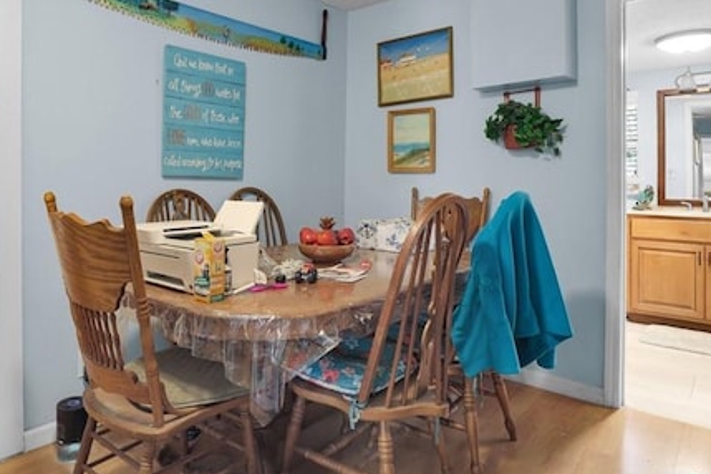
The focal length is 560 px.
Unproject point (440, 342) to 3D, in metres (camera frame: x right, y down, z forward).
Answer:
(0.25, 0.31, 1.74)

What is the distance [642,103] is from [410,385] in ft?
13.8

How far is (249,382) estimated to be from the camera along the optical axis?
5.19 ft

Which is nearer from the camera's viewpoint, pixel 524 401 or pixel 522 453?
pixel 522 453

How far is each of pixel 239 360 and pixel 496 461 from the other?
1244 millimetres

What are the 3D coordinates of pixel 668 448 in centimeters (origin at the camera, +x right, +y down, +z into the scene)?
(125, 84, 249)

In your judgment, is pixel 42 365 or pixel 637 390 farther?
pixel 637 390

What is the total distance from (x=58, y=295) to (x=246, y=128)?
4.26 feet

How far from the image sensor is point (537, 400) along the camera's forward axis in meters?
2.95

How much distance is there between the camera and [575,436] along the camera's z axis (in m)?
2.56

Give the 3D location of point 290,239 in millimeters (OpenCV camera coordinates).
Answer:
(-404, 10, 3404)

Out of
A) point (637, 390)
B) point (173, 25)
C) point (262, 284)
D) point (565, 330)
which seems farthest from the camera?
point (637, 390)

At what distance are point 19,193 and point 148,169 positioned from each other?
62cm

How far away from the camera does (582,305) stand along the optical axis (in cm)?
299

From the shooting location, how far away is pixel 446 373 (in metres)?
1.81

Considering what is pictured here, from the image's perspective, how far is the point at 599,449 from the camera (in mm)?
2450

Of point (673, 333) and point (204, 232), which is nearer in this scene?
point (204, 232)

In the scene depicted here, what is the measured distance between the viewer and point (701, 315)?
167 inches

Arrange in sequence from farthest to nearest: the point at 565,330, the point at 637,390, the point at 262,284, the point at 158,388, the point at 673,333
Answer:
1. the point at 673,333
2. the point at 637,390
3. the point at 565,330
4. the point at 262,284
5. the point at 158,388

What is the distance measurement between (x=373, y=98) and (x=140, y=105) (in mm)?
1644

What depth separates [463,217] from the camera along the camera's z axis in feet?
5.49

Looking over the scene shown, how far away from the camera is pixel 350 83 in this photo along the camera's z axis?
372cm

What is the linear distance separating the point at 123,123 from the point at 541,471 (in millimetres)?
2216
